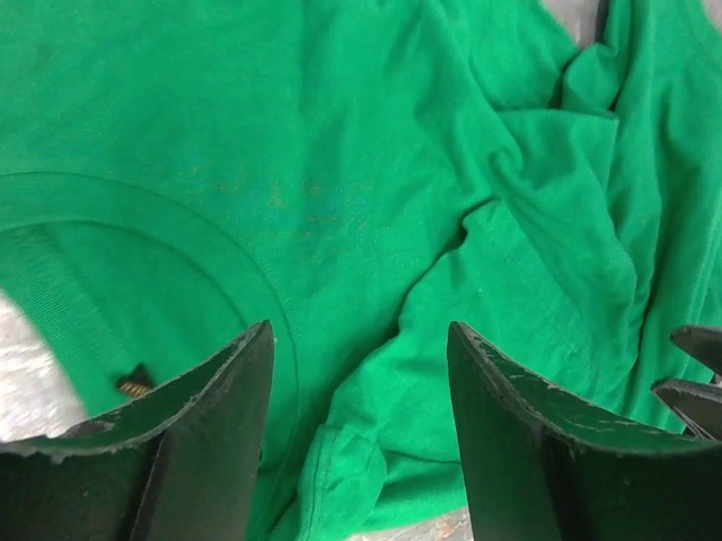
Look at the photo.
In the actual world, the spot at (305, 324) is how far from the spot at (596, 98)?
0.233 meters.
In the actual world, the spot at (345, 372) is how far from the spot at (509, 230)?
0.125 meters.
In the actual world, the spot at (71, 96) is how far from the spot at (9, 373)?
0.107 meters.
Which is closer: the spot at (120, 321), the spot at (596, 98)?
The spot at (120, 321).
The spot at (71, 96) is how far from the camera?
0.182 meters.
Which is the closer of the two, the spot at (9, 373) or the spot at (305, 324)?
The spot at (9, 373).
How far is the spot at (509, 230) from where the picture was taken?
0.284 meters.
